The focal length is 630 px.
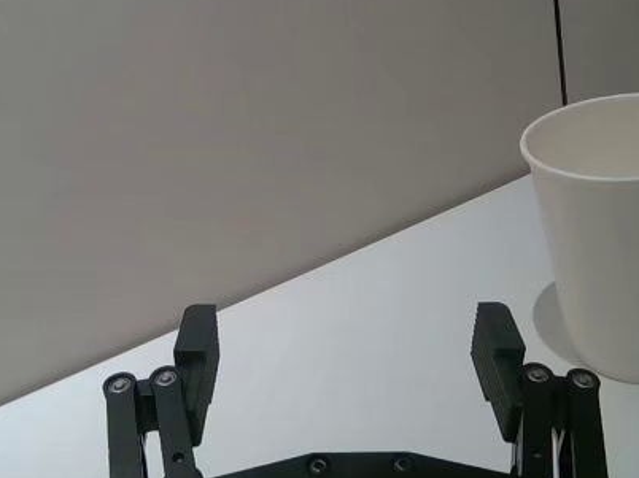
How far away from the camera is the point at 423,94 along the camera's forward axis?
43.1 centimetres

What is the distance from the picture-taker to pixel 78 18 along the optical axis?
0.328m

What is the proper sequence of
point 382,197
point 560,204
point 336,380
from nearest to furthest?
point 560,204 < point 336,380 < point 382,197

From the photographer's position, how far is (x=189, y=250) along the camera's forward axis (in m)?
0.407

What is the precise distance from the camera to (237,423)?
1.087 feet

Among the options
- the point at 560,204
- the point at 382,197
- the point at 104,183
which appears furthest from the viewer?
the point at 382,197

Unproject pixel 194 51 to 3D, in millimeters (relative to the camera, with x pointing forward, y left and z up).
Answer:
(359, 73, 110)

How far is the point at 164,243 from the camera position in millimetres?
399

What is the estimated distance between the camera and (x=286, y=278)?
0.446 m

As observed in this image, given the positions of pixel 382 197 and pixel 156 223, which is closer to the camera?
pixel 156 223

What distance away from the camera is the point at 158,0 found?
340mm

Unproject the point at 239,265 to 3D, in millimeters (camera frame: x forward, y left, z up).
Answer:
(427, 54, -18)

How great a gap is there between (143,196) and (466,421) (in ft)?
0.736

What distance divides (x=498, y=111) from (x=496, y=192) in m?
0.062

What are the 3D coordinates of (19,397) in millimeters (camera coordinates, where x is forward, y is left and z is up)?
(400, 188, -99)

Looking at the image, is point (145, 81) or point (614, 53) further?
point (614, 53)

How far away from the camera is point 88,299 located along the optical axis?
393mm

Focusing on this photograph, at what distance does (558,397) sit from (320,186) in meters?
0.294

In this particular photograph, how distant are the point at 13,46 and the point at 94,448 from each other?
0.217 metres

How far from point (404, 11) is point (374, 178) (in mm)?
115

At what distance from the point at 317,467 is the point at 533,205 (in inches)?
14.40

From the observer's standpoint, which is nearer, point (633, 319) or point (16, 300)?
point (633, 319)

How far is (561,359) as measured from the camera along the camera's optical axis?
312mm
